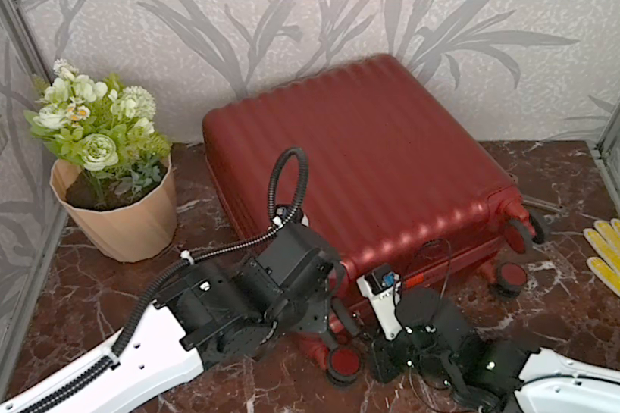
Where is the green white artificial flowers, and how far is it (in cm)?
(120, 152), 86.2 cm
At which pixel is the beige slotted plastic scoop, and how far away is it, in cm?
(540, 179), 117.8 cm
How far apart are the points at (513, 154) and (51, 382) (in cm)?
103.8
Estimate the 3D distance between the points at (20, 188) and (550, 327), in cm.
100.9
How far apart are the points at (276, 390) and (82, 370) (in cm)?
49.6
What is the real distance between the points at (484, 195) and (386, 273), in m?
0.221
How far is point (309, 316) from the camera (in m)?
0.642
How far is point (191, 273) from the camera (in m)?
0.501
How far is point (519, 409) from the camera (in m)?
0.583
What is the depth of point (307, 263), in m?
0.531
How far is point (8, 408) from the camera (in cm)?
42.4
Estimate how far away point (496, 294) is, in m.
0.988
